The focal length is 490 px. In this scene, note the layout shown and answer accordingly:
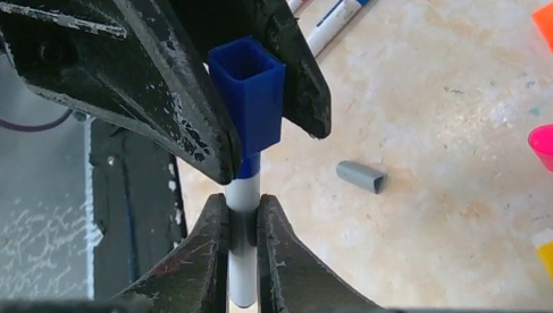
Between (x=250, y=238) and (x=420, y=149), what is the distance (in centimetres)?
20.6

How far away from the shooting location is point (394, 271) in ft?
0.918

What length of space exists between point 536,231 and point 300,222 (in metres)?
0.142

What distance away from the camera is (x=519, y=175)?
0.253 metres

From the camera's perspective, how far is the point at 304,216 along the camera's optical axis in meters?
0.331

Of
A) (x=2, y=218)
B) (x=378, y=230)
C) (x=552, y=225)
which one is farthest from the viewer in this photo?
(x=2, y=218)

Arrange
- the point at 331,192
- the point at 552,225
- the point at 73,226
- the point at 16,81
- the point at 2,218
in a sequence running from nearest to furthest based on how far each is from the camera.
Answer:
the point at 552,225, the point at 331,192, the point at 73,226, the point at 2,218, the point at 16,81

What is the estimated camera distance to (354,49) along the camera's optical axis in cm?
34.7

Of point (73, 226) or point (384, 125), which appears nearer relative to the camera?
point (384, 125)

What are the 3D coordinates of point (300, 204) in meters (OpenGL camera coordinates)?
(0.016, -0.032, -0.335)

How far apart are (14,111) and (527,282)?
28.00 inches

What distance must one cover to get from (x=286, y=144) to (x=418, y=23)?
4.82 inches

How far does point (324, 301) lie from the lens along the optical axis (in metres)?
0.076

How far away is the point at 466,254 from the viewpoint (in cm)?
25.8

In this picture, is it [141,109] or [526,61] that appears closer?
[141,109]

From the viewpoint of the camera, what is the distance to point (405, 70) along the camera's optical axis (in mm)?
314

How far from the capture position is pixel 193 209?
15.83 inches

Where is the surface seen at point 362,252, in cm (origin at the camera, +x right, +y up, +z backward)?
(5.1, -5.7, -29.5)

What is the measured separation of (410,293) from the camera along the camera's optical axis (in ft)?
0.887

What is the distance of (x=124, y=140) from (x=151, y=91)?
0.410m

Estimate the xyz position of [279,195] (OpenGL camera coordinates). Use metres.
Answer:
(0.002, -0.027, -0.350)

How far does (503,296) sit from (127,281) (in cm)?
29.9
